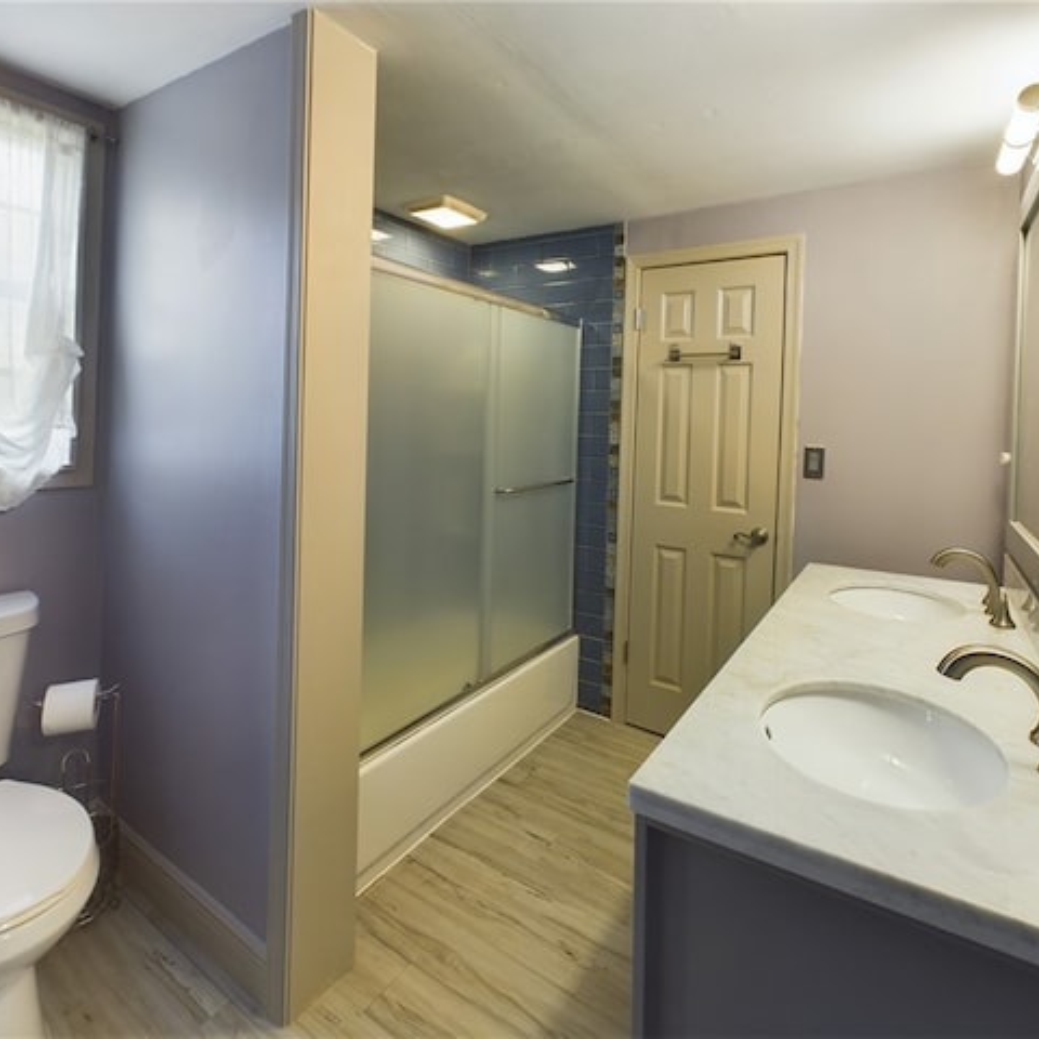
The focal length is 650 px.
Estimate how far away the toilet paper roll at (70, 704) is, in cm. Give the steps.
Opposite edges: (40, 707), (98, 707)
True size ≈ 15.3 cm
Size in the image = 98 − 40 = 58 px
Depth = focal length × true size ÷ size in the image = 650 × 15.3 ÷ 58 = 171.5 cm
